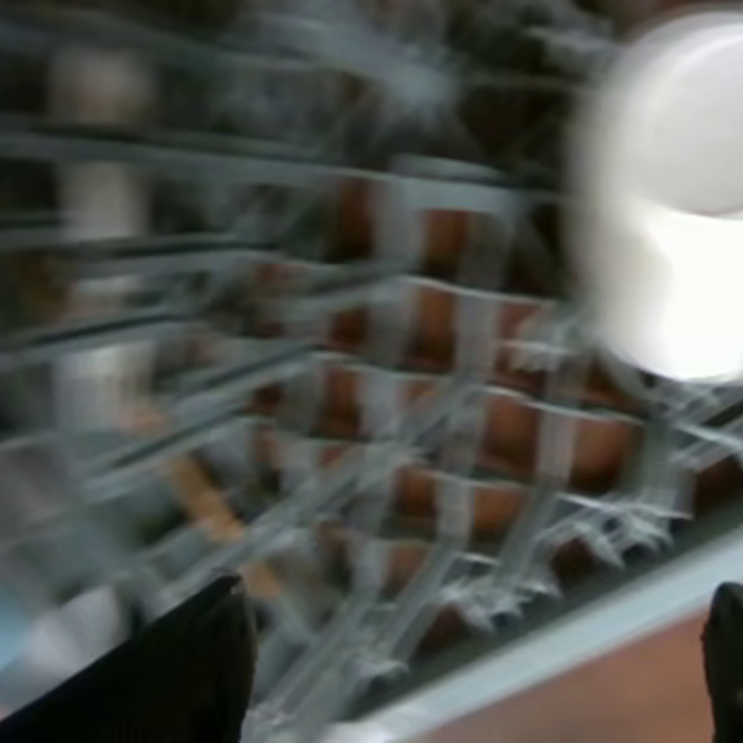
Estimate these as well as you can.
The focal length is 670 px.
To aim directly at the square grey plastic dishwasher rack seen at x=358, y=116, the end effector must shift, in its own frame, up.
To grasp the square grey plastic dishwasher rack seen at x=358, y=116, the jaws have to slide left.
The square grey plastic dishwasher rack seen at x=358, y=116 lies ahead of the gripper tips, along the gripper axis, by 20.2 cm.
